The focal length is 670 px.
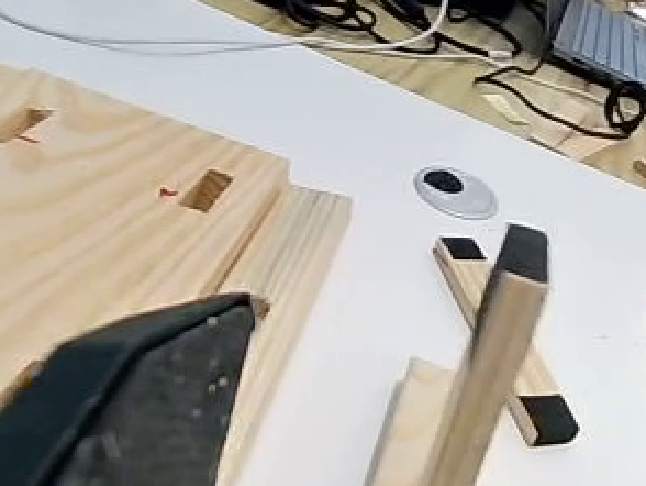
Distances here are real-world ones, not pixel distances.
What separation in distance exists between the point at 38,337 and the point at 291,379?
0.090m

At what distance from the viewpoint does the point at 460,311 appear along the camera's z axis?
1.080ft

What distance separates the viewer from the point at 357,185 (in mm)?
402

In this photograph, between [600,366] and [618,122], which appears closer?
[600,366]

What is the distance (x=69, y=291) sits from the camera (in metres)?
0.256

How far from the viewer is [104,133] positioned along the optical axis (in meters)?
0.341

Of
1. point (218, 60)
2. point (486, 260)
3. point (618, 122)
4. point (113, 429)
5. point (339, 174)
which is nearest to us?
point (113, 429)

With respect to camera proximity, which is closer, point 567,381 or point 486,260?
point 567,381

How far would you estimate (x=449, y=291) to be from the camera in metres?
0.340

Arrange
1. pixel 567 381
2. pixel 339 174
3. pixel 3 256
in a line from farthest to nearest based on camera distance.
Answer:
pixel 339 174 > pixel 567 381 > pixel 3 256

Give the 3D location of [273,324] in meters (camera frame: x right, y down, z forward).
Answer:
(-0.019, 0.032, 0.270)

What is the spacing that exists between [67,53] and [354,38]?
0.261 metres

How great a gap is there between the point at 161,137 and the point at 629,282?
276mm

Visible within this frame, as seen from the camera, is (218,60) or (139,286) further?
(218,60)

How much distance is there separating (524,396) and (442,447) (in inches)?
6.21

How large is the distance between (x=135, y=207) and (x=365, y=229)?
12.1cm

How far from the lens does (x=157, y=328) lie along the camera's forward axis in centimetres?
8.5

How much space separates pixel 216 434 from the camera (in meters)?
0.095

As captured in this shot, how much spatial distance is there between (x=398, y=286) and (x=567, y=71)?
491 millimetres

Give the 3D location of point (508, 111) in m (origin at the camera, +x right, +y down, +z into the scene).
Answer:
(0.163, -0.117, 0.574)

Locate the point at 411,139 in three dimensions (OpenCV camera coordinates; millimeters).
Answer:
(62, -72, 466)

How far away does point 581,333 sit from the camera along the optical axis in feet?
1.097

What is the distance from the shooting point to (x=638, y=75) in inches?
28.56
